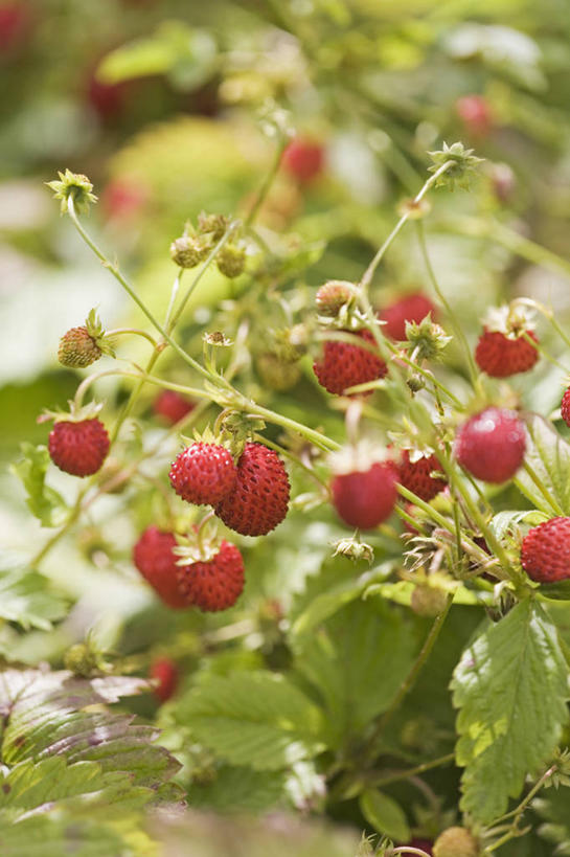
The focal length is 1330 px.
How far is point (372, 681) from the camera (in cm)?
25.9
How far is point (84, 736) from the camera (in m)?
0.227
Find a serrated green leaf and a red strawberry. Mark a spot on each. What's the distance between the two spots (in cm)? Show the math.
Serrated green leaf: pixel (356, 664), depth ≈ 26.2 cm
Red strawberry: pixel (256, 493), depth ≈ 21.3 cm
Offset in the image plane ≈ 4.1 cm
Depth offset = 26.2 - 21.3 = 4.9 cm
Distance = √(offset in the image plane² + depth offset²) = √(4.1² + 4.9²) = 6.4 cm
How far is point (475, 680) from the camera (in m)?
0.215
